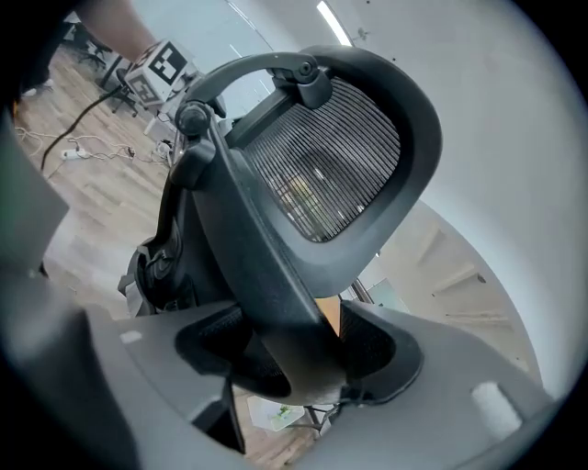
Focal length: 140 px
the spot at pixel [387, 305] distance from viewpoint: 187.9 in.
